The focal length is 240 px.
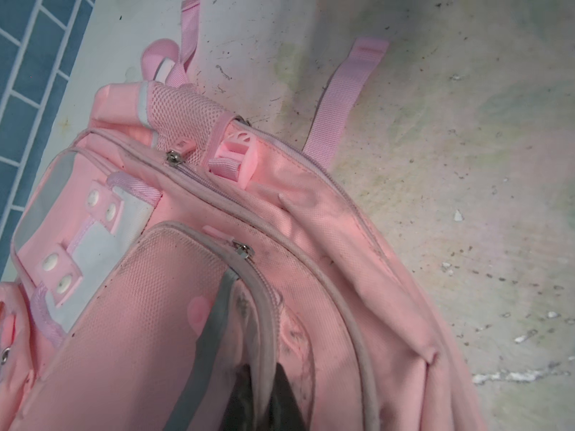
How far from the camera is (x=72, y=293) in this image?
0.154 meters

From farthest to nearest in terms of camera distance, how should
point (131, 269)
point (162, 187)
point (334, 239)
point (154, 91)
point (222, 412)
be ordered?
point (154, 91) > point (162, 187) > point (131, 269) > point (334, 239) > point (222, 412)

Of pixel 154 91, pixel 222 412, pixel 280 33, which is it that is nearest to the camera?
pixel 222 412

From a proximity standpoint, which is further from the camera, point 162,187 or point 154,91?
point 154,91

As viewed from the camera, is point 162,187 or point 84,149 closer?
point 162,187

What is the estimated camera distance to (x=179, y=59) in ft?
0.915

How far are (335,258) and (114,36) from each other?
439 mm

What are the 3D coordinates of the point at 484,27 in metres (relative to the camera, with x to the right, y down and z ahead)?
(0.131, -0.118, 0.192)

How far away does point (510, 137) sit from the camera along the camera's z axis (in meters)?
0.171

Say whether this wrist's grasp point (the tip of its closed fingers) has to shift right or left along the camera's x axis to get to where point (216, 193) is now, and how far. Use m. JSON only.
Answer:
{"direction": "left", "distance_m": 0.033}

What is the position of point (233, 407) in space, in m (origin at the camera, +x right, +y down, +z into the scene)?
(-0.016, 0.053, 0.066)

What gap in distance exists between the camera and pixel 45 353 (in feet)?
0.463

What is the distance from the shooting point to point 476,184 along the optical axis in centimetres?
17.0

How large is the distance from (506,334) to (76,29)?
63.9cm

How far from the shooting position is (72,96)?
34.6 centimetres

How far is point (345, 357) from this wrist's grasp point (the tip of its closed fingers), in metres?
0.034

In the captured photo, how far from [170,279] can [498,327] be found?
0.623 feet

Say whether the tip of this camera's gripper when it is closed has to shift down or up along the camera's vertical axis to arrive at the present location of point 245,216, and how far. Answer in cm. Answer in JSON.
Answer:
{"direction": "up", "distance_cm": 5.7}

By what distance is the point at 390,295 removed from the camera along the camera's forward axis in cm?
9.9

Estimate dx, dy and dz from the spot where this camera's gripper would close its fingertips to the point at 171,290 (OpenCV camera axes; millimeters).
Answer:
(-52, -20, 34)

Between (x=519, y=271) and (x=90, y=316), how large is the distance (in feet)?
0.843

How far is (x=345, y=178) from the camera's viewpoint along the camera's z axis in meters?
0.195

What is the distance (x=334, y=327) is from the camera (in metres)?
0.097

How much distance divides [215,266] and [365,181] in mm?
129

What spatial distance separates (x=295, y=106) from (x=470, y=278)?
176mm

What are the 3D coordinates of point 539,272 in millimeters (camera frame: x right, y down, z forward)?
(141, 31, 151)

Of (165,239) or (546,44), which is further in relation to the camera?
(546,44)
